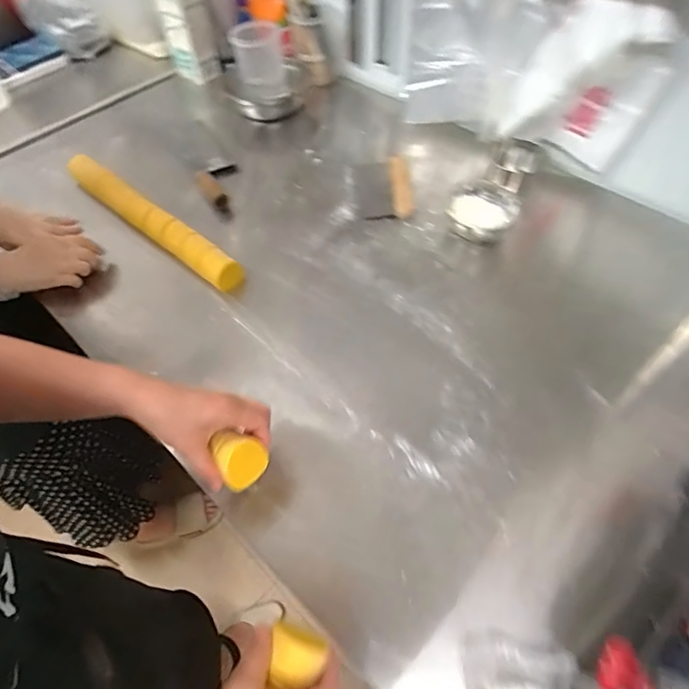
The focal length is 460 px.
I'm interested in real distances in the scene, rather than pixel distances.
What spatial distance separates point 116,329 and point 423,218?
52.9cm

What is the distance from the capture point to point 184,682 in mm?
668

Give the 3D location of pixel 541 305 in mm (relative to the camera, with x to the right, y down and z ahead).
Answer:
(291, -57, 682)

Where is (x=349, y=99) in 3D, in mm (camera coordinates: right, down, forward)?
(12, -573, 1081)

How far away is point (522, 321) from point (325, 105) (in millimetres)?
720

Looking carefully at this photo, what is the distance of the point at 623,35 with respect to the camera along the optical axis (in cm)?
59.7

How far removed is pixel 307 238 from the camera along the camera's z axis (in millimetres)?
782

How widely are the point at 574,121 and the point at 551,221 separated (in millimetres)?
160

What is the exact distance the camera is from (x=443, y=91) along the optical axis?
876mm

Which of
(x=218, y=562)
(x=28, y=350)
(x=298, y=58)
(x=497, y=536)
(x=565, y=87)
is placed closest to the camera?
(x=28, y=350)

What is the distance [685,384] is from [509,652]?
1.516 ft

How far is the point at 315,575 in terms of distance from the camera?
19.31 inches

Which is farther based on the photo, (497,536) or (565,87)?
(565,87)

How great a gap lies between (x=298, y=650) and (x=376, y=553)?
6.46 inches

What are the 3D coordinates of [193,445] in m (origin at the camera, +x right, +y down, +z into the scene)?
(-0.145, 0.097, 0.444)

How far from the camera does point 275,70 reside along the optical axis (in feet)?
3.29

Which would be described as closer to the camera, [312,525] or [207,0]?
[312,525]

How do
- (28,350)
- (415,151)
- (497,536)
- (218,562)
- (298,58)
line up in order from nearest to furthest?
(28,350) < (497,536) < (415,151) < (298,58) < (218,562)

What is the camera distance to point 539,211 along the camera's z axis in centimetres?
79.8

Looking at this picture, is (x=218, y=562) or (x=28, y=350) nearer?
(x=28, y=350)

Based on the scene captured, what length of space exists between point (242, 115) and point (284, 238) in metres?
0.40

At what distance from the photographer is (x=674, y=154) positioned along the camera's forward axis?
2.316 ft

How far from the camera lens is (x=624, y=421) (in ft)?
2.22
